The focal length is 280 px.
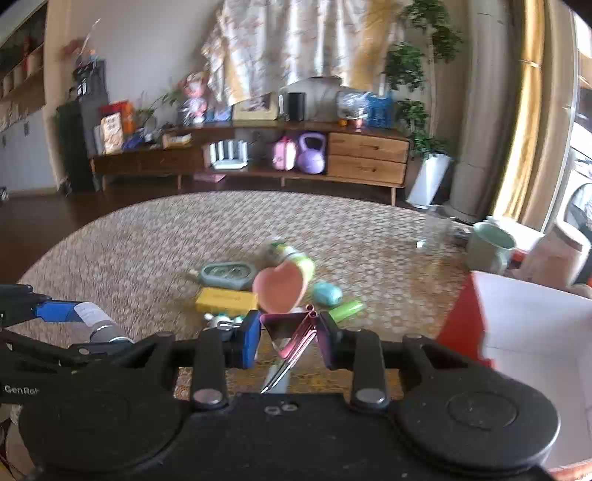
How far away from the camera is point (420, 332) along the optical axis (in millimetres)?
317

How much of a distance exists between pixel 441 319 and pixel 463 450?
1.154ft

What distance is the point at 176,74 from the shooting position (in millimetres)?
1699

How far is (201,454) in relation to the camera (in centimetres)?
3.8

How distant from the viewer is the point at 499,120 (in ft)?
3.815

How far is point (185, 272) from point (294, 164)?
4.964 ft

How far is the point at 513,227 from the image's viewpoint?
0.441 meters

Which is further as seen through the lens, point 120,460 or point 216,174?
point 216,174

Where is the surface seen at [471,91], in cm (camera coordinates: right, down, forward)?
(113.7, -101.4, 123.8)

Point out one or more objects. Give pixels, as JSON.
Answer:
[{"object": "pink binder clip", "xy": [296, 335]}]

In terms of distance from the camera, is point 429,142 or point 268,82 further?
point 268,82

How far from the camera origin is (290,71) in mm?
1521

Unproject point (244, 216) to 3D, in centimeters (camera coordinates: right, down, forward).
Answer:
(-9.5, -7.5, 56.5)

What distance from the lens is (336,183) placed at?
1.903 m

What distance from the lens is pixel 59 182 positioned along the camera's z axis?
81.29 inches

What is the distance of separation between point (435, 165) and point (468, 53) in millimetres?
862

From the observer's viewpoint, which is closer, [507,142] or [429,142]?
[507,142]

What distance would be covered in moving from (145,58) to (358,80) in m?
1.725
